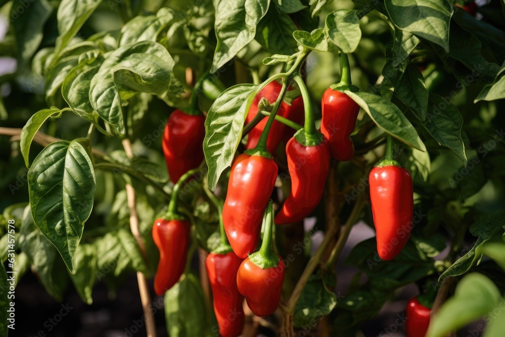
How wide do my fingers need to spread to hold the red chili pepper at (x=391, y=204), in centimeters? Number only.
=> 2.9
the green leaf at (x=62, y=195) vs the green pepper stem at (x=219, y=212), which is further away
=> green pepper stem
What's the actual width across the green leaf at (x=62, y=195), in centimeters? Number only.
=> 4.5
I need the width of the drooping pepper at (x=305, y=167). (in centimeters) Number only.
=> 2.9
Give me the range from the camera to the red chili pepper at (x=391, y=204). (in centimeters) Number only.
=> 52.5
Next: overall length of the red chili pepper at (x=391, y=204). (in centimeters) Number only.
=> 8.7
The green pepper stem at (x=219, y=212) — how wide is it in reality, in centimeters? Number only.
=> 0.4
Which of the two, the green pepper stem at (x=219, y=212) or the drooping pepper at (x=305, y=167), is bigger when measured along its longest axis?
=> drooping pepper
